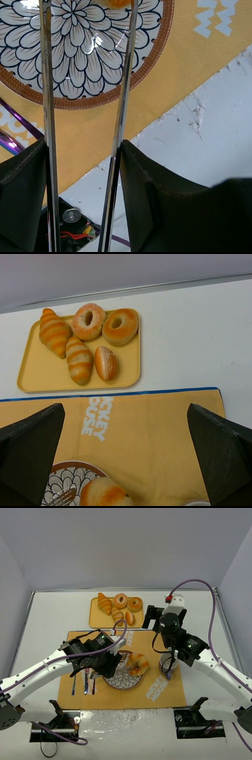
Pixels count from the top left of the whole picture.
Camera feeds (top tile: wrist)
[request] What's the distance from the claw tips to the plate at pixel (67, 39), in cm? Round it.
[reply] 15
